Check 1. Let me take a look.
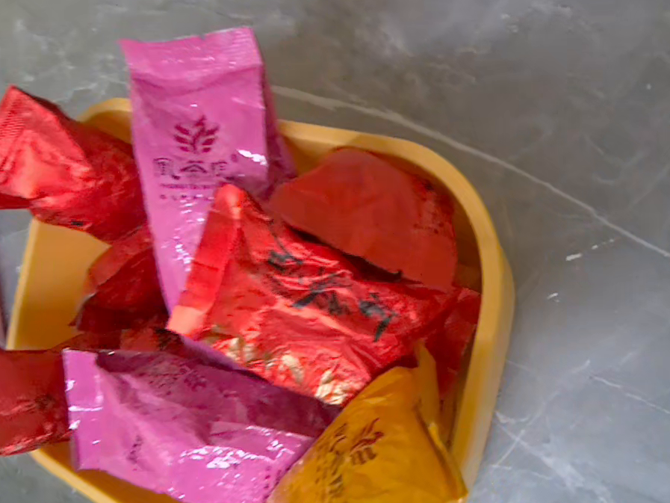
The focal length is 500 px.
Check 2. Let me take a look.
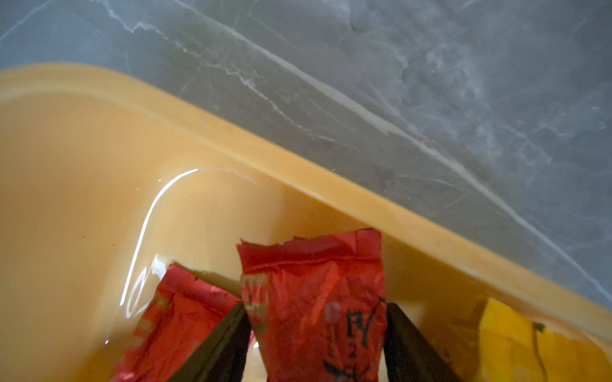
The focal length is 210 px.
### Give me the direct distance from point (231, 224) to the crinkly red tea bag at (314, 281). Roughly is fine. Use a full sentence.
Point (231, 224) and the crinkly red tea bag at (314, 281) sit about 56 mm from each other.

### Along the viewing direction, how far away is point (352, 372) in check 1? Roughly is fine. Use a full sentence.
From where the picture was taken, point (352, 372) in check 1 is about 176 mm away.

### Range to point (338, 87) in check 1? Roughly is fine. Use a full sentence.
From the look of it, point (338, 87) in check 1 is 282 mm from the camera.

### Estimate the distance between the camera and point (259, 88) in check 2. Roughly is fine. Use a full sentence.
Point (259, 88) in check 2 lies at roughly 107 mm from the camera.

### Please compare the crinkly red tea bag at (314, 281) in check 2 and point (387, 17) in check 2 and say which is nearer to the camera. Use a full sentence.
Depth-wise, of the crinkly red tea bag at (314, 281) in check 2 and point (387, 17) in check 2, the nearer is the crinkly red tea bag at (314, 281) in check 2.

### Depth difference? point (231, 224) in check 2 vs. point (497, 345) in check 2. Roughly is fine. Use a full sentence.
The additional distance from the camera to point (231, 224) in check 2, beyond point (497, 345) in check 2, is 33 mm.

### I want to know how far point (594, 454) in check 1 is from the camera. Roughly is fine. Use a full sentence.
From the lens, point (594, 454) in check 1 is about 182 mm away.

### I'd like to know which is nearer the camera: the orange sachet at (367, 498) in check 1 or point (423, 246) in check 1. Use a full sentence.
Weighing the orange sachet at (367, 498) in check 1 against point (423, 246) in check 1 for camera distance, the nearer is the orange sachet at (367, 498) in check 1.

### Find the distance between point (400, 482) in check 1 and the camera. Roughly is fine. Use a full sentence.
Seen from the camera, point (400, 482) in check 1 lies at a depth of 128 mm.

